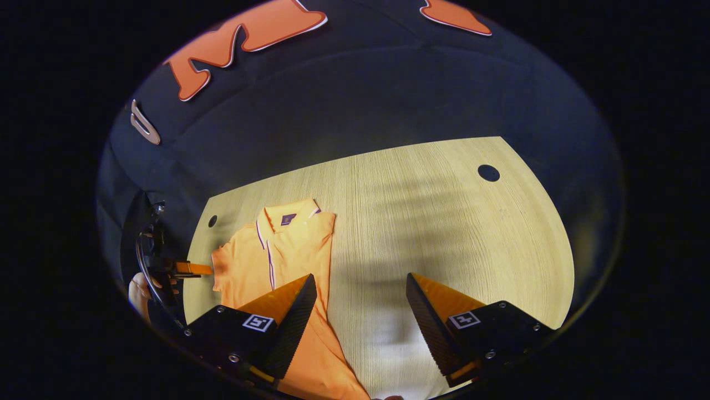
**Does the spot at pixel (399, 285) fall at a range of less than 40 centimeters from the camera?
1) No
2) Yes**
2

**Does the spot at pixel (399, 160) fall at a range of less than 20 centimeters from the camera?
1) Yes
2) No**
2

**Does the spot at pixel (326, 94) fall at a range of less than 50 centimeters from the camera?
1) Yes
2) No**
1

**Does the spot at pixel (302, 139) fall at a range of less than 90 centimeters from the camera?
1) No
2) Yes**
2

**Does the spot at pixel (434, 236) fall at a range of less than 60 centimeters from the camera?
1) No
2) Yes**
2

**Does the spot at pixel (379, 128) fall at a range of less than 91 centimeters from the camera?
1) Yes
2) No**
1

